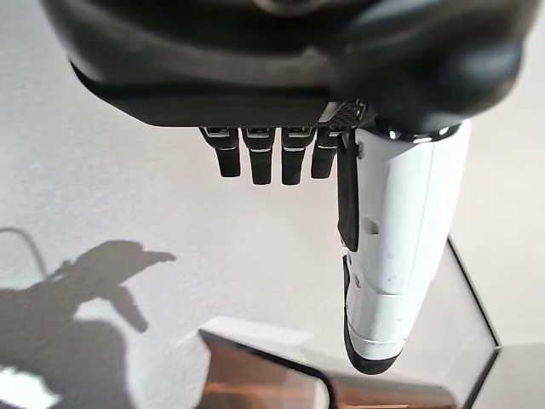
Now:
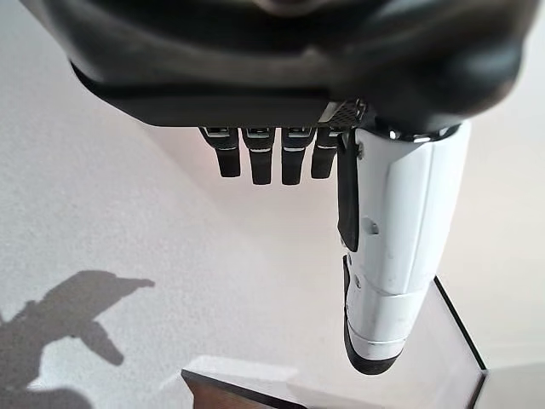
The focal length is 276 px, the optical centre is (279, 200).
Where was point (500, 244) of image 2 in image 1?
[527, 223]
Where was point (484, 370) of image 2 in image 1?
[497, 346]
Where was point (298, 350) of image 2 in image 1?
[312, 318]
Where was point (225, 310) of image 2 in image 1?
[242, 278]
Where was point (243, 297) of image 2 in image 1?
[260, 267]
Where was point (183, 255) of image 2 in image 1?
[202, 225]
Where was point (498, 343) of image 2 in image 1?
[515, 321]
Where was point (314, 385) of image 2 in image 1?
[327, 351]
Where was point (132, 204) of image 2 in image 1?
[152, 174]
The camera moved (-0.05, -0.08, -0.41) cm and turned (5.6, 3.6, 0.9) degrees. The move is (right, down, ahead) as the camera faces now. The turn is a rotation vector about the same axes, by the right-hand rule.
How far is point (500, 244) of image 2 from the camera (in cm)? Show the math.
Match in image 1: (527, 223)
Lens distortion: small
With the camera's turn undone = (527, 223) rotated by (-5.6, -3.6, -0.9) degrees = (500, 245)
Parallax in y = 245 - 244 = 1 px, too small to triangulate
Estimated depth ≈ 122.0 cm
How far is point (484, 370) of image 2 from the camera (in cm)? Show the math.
Match in image 1: (497, 346)
Lens distortion: small
With the camera's turn undone = (497, 346) rotated by (-5.6, -3.6, -0.9) degrees = (484, 371)
Parallax in y = 371 - 370 = 1 px, too small to triangulate
Estimated depth ≈ 142.6 cm
